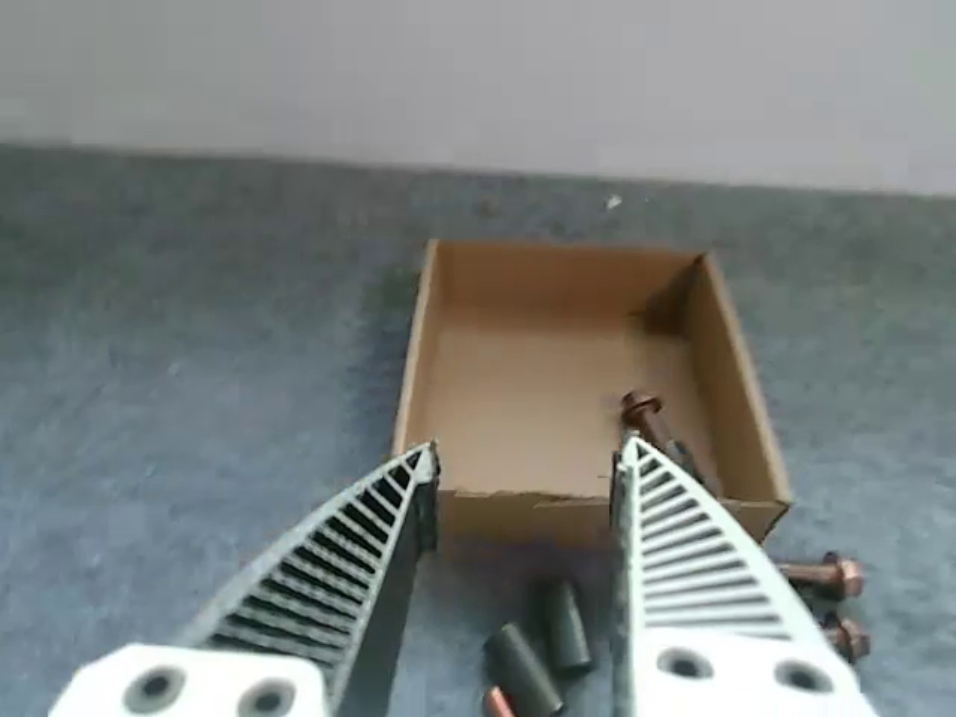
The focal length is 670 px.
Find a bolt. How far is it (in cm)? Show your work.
Pixel: (844, 634)
Opposite edges: (826, 615), (866, 655)
Apparent size = √((866 - 826)² + (655 - 615)²) = 57 px
Real size ≈ 2.2 cm
Distance = focal length · real size / apparent size = 670 · 2.2 / 57 = 25.9 cm
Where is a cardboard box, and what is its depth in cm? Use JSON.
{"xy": [532, 336], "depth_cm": 37.8}
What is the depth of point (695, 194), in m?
0.48
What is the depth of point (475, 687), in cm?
25.4
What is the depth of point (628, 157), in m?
0.48
